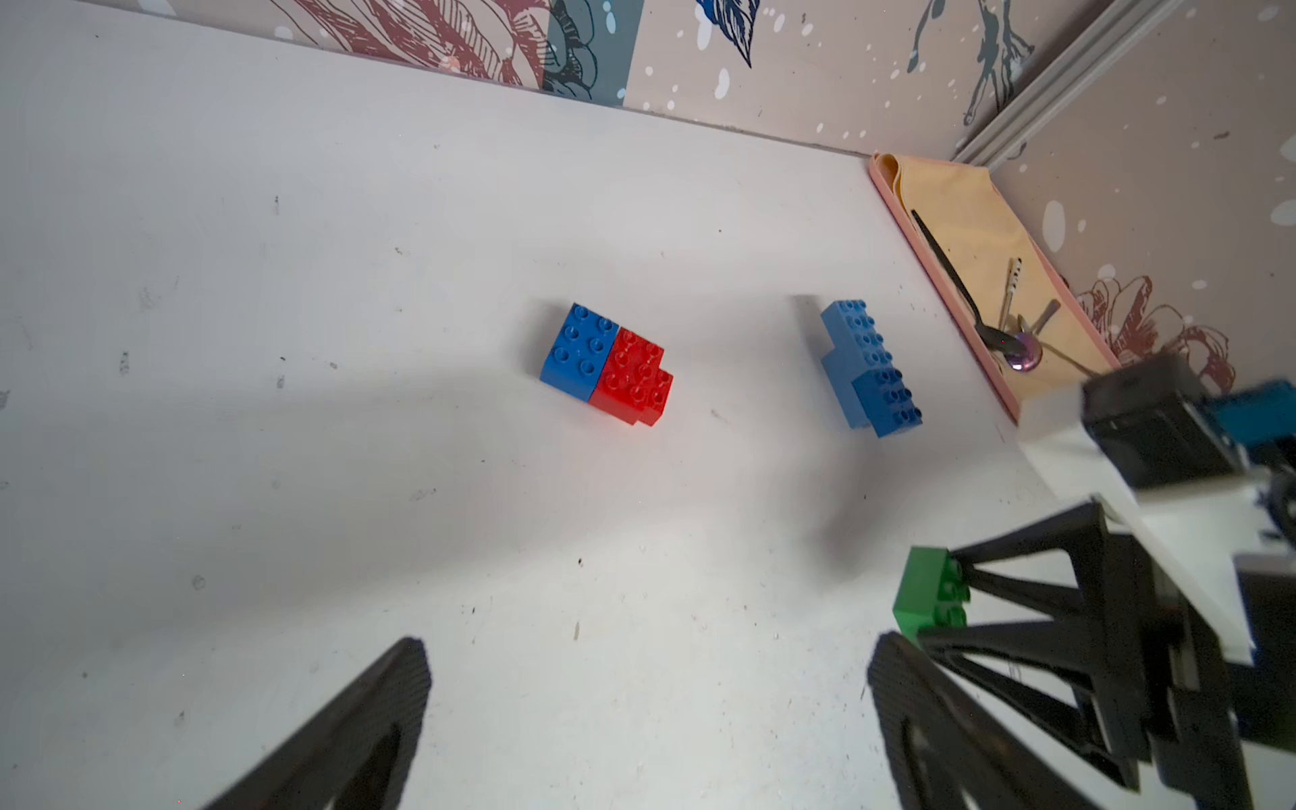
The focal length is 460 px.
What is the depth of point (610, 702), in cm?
23.5
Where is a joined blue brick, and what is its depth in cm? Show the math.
Position in the image: (582, 344)
Endpoints: (562, 389), (599, 315)
Apparent span = sqrt((599 - 562)^2 + (389 - 315)^2) = 83 px
Physical span: about 5.2 cm
Depth = focal length * physical span / apparent span = 460 * 5.2 / 83 = 28.8 cm
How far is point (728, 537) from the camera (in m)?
0.299
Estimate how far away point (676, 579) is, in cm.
27.5
